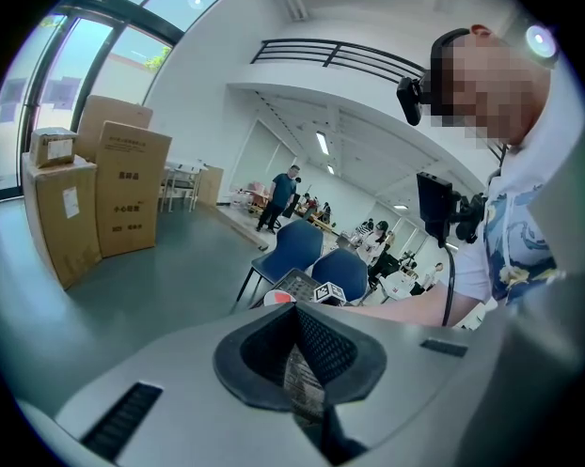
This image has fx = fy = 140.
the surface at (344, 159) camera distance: 4.17 m
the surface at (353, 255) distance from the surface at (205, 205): 2.98 m
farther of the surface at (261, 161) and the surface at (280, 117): the surface at (261, 161)
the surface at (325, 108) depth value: 2.06 m
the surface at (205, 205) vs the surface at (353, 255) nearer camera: the surface at (353, 255)
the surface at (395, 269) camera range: 2.75 m
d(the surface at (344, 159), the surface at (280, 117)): 2.35 m
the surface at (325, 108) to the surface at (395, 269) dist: 3.59 m
